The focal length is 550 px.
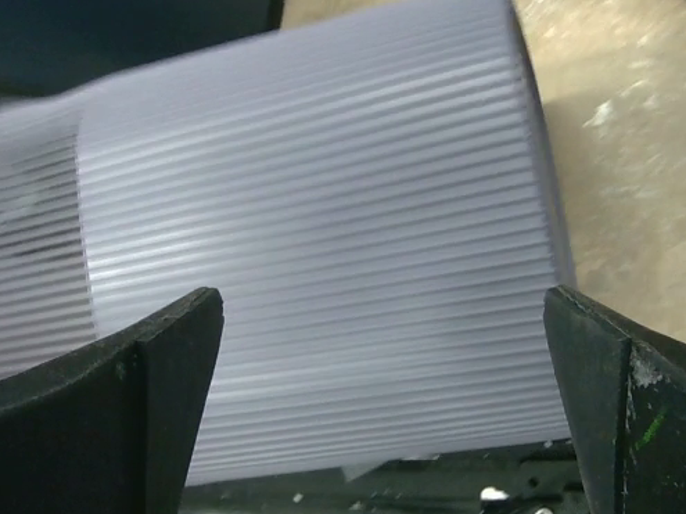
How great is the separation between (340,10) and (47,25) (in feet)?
0.722

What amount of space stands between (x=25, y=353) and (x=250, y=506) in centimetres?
34.1

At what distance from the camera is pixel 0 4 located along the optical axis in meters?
0.342

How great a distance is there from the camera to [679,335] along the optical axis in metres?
0.326

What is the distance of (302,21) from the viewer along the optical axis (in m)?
0.479

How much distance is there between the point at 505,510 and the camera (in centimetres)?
38.5

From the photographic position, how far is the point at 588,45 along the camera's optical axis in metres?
0.350

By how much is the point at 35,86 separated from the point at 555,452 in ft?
1.541

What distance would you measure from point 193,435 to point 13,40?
13.79 inches

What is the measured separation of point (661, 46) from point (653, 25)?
15 millimetres

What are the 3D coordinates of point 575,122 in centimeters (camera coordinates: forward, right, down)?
(35.6, 15.9, -9.2)

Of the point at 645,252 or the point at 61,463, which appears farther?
the point at 645,252

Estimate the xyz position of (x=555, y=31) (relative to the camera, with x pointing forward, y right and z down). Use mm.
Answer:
(362, 148, -158)

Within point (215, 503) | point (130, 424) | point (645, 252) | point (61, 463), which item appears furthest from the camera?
point (215, 503)

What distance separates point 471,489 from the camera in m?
0.401

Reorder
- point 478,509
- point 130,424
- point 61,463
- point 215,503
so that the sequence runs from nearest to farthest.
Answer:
point 61,463 < point 130,424 < point 478,509 < point 215,503

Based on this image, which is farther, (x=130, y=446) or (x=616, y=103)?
(x=616, y=103)

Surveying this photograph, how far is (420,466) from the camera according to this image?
42.5 cm

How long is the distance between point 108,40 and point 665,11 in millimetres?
382

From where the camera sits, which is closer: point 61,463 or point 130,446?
point 61,463

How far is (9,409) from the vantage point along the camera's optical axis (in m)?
0.072

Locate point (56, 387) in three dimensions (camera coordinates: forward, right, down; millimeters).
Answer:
(84, -42, 19)

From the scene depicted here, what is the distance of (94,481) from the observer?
8.9 centimetres
